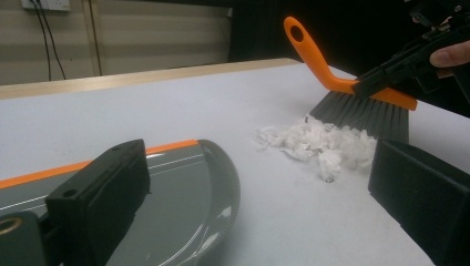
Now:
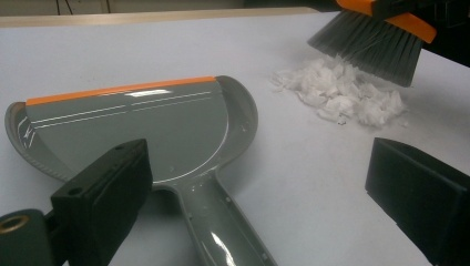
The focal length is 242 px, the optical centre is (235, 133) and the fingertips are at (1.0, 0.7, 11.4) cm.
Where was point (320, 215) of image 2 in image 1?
out of view
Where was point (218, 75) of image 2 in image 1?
[200, 139]
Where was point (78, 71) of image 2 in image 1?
[54, 143]
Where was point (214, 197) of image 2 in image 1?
out of view
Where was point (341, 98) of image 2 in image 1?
[330, 152]
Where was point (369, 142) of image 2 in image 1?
[361, 199]
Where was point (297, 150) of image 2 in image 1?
[286, 217]
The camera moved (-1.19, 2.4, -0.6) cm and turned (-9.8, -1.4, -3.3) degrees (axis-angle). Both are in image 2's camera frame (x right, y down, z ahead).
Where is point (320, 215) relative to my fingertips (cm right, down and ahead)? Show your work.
Match in image 1: out of view, so can't triangulate
Depth by eye ≈ 17.6 cm
Right of the camera = (x - centre x) · depth / focal length = (320 - 235) · 17.6 / 242 = 6.2 cm
Down from the camera = (y - centre y) · depth / focal length = (215 - 133) · 17.6 / 242 = 6.0 cm
From the fingertips = (right, down, depth) - fingertips = (6.2, 6.0, 17.6) - (1.0, 0.7, 11.4) = (5.2, 5.3, 6.2) cm
If I closed now, would that point be between the fingertips? no
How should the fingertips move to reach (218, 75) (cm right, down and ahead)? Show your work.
Match in image 1: (200, 139)
Lens distortion: small
Corrected for the turn = (200, 139) rotated by (9.8, 1.4, 3.3) degrees = (207, 96)
Disparity in y = 96 - 75 = 21 px
Pixels from centre = 96 - 133 = -37 px
Depth = (focal length · move down - pixels from centre · move ahead) / disparity = (242 · 2.4 - (-37) · (-0.6)) / 21 = (580.8 - 22.2) / 21 = 558.6 / 21 = 26.6 cm
Right of the camera = (x - centre x) · depth / focal length = (218 - 235) · 26.6 / 242 = -1.9 cm
Down from the camera = (y - centre y) · depth / focal length = (75 - 133) · 26.6 / 242 = -6.4 cm
From the fingertips = (right, down, depth) - fingertips = (-1.9, -6.4, 26.6) - (1.0, 0.7, 11.4) = (-2.9, -7.1, 15.2) cm
If I closed now, would that point be between the fingertips? no
